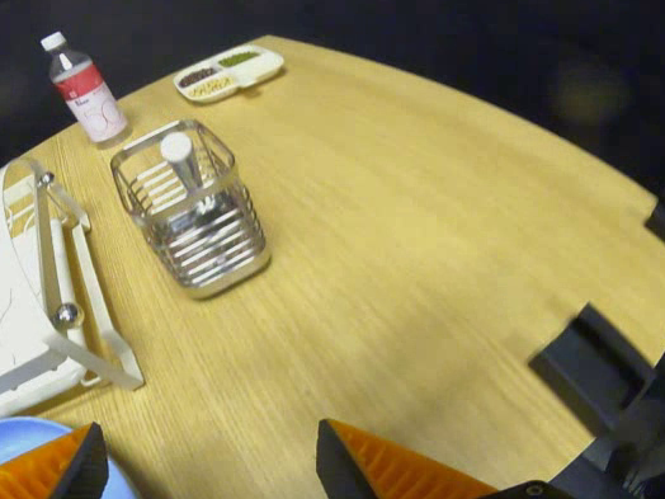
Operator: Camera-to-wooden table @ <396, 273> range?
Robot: I'd estimate 0.263 metres.
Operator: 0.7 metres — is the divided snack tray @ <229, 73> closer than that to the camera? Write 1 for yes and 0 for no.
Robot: 1
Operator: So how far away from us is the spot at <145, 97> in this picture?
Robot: It's 0.567 metres away.
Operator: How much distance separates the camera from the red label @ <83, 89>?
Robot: Depth: 0.386 metres.
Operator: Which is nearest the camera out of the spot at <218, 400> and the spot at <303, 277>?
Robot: the spot at <218, 400>
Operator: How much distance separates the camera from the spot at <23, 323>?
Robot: It's about 0.278 metres away.
